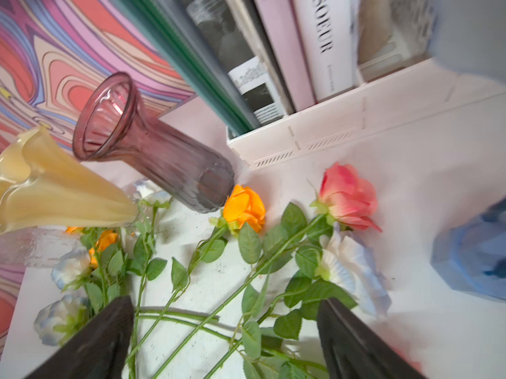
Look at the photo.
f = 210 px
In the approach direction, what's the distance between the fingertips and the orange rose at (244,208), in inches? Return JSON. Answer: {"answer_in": 7.7}
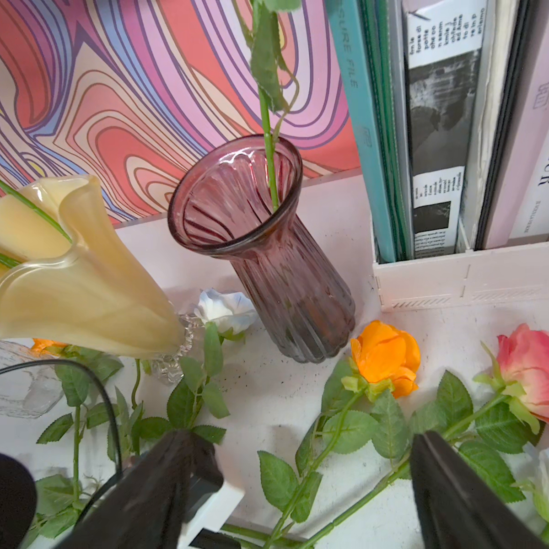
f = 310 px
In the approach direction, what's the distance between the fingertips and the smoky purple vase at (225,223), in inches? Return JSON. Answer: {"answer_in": 6.8}
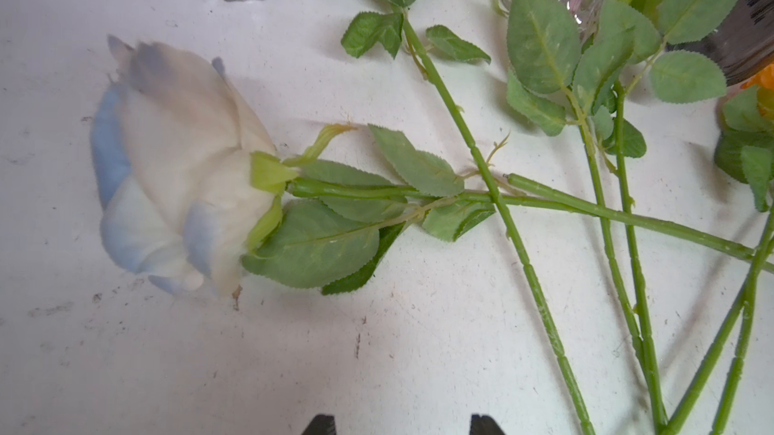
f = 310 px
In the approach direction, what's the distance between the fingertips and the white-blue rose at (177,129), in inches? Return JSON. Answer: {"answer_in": 1.1}
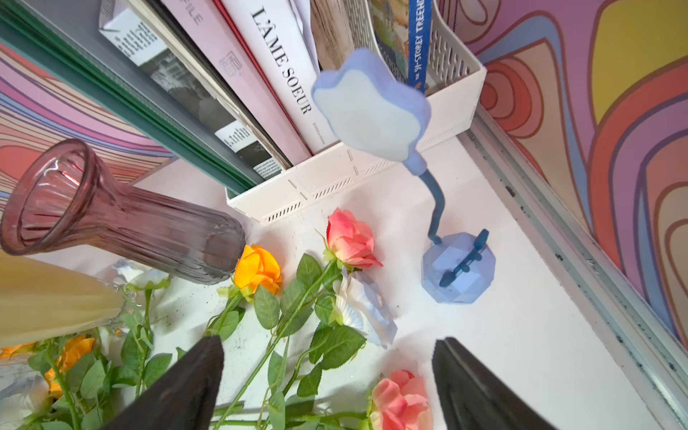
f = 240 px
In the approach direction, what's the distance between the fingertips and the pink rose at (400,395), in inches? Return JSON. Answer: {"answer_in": 2.6}
